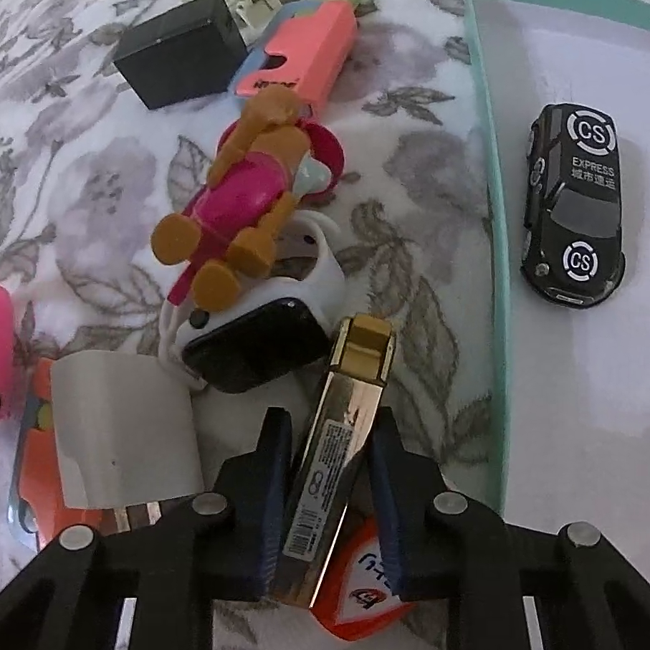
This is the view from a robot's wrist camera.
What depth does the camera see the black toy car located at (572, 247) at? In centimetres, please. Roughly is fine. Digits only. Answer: 12
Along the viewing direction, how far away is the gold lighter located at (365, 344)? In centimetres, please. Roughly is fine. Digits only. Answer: 11
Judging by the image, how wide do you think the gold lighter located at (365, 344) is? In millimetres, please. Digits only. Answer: 14
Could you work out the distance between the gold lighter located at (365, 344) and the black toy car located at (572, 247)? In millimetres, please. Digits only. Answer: 68
